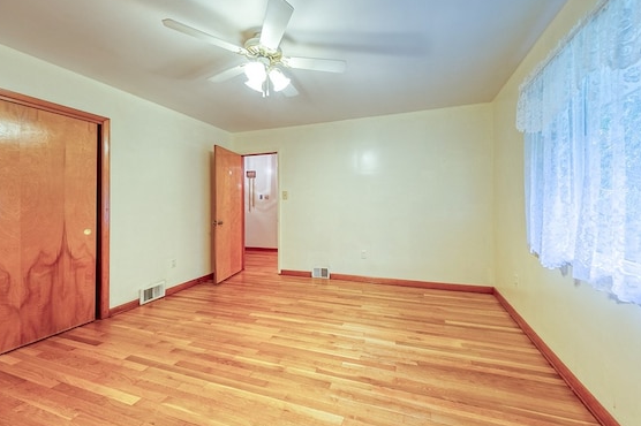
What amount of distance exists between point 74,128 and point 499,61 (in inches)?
149

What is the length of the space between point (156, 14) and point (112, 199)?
1.89 metres

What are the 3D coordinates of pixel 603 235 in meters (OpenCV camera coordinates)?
(1.27, 0.10, 1.04)

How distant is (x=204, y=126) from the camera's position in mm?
3643

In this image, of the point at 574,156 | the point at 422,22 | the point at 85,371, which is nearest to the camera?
the point at 574,156

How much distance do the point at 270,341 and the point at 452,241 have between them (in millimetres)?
2447

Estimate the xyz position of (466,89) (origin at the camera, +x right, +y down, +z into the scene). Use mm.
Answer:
(1561, -1325, 2462)

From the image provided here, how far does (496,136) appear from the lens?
108 inches

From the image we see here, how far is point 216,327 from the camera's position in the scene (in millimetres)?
2372

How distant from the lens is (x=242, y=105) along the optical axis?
2924mm

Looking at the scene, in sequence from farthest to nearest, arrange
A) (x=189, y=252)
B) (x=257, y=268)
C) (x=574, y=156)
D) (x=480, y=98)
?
(x=257, y=268), (x=189, y=252), (x=480, y=98), (x=574, y=156)

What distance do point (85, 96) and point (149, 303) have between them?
2202 millimetres

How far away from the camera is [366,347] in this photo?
199cm

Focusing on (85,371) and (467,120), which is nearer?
(85,371)

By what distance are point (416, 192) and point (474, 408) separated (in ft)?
7.68

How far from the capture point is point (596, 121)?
105 centimetres

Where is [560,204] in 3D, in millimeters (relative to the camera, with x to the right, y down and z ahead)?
(1466, -58, 1413)

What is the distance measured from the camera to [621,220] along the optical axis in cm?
95

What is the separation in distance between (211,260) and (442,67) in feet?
12.5

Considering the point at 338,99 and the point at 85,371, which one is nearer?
the point at 85,371

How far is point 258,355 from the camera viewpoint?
193 cm

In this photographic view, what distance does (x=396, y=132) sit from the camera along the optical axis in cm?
327

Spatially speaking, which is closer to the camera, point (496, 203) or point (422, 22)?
point (422, 22)
